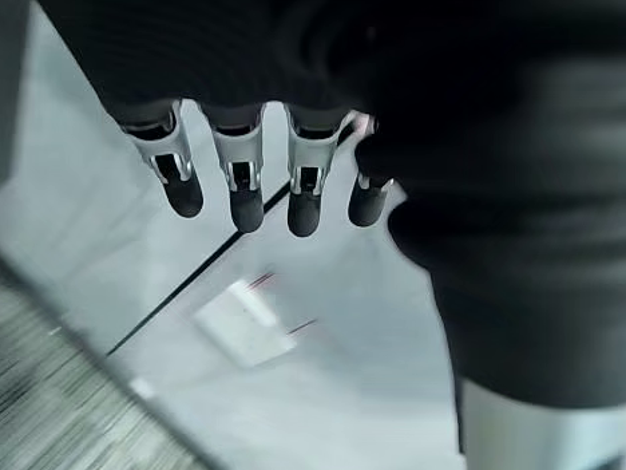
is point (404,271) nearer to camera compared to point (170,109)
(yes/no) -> no
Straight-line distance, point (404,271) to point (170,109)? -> around 7.6 in
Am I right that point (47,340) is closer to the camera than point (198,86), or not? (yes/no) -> no
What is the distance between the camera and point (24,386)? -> around 21.1 in
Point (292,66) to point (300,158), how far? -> around 2.9 in
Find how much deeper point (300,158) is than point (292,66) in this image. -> around 2.9 in
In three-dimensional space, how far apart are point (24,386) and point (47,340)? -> around 2.7 in
